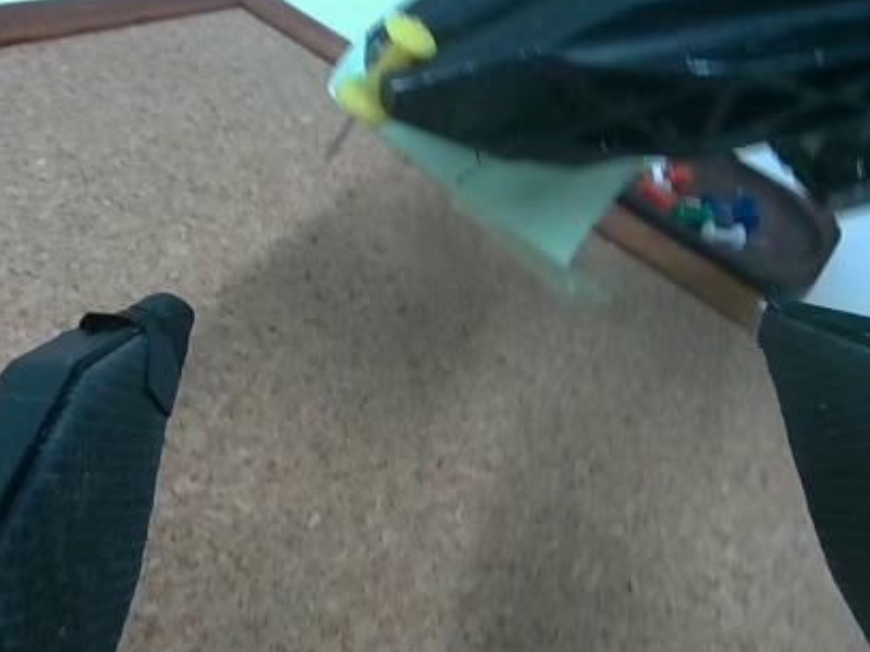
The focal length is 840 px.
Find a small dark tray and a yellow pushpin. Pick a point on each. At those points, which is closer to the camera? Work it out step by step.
Small dark tray: at (785, 251), depth ≈ 28.5 cm
Yellow pushpin: at (411, 45), depth ≈ 10.5 cm
Comparison: 10.5 < 28.5
Closer to the camera: yellow pushpin
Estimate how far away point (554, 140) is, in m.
0.11
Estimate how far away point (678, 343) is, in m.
0.22
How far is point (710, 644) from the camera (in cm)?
14.5
